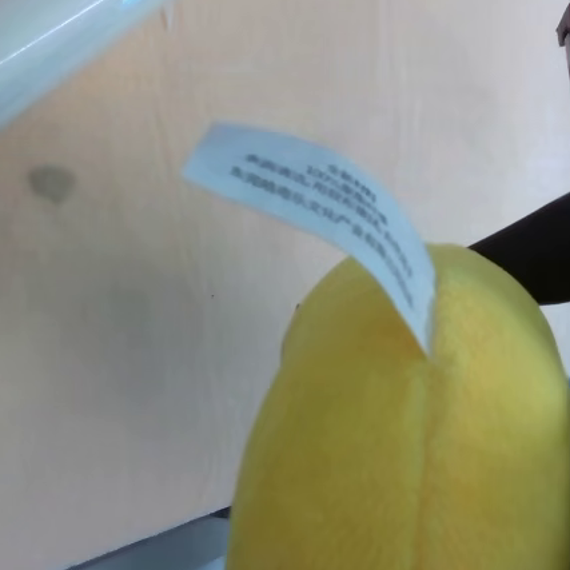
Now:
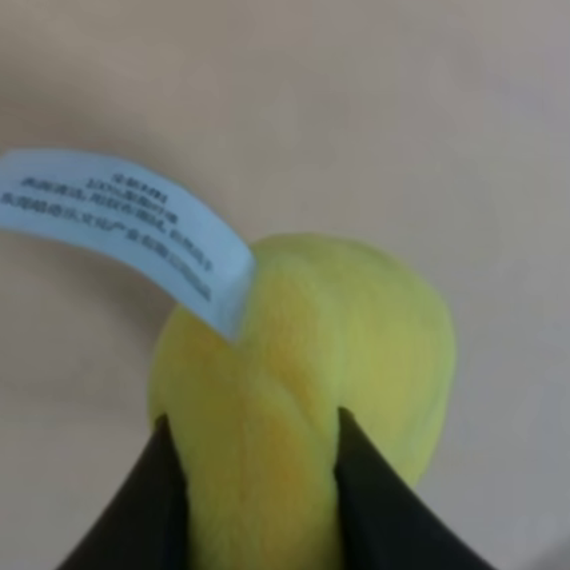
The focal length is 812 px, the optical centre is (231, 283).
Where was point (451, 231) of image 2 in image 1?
out of view
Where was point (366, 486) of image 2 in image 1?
on the gripper
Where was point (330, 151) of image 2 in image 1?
out of view
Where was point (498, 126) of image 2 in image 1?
out of view
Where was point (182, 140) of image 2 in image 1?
out of view
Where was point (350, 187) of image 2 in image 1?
out of view
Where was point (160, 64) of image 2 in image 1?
out of view
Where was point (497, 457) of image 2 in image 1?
out of view
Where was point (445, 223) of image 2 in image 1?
out of view
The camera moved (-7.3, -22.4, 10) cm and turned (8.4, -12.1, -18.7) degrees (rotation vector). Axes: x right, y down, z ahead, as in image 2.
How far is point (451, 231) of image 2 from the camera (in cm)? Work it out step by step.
Same point in image 1: out of view, so can't triangulate
Estimated depth ≈ 29.0 cm
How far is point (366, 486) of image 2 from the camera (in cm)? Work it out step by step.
Same point in image 1: it moves with the camera, so can't triangulate
Estimated depth ≈ 9.4 cm
